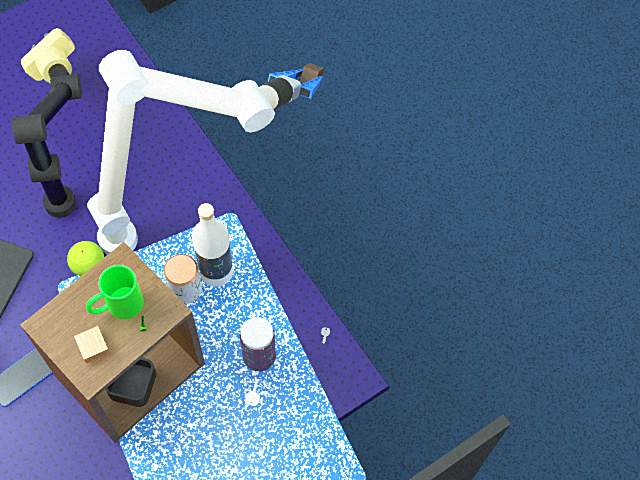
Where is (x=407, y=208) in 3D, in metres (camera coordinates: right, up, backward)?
(0.290, 0.104, -3.437)

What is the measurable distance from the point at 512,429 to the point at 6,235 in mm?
1612

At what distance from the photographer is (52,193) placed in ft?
7.536

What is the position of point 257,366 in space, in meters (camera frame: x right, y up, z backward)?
(-0.132, -0.267, -2.188)

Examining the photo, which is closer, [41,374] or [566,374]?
[41,374]

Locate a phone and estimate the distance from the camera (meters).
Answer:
[22, 377], 2.204 meters

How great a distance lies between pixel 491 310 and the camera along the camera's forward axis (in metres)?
3.287

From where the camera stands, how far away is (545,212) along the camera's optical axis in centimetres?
344.1

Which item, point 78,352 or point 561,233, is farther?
point 561,233

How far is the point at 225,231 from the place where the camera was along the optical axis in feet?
7.046

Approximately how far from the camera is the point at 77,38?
2.591 metres

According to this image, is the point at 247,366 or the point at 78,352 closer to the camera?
the point at 78,352

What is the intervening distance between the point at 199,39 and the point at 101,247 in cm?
157.8

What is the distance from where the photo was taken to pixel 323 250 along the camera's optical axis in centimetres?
336.5

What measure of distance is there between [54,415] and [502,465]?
1451 mm

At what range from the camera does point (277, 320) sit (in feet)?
7.471

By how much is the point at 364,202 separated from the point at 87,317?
163.3 centimetres

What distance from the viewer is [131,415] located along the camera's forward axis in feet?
7.101

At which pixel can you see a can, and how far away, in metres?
(183, 277), 2.197 metres
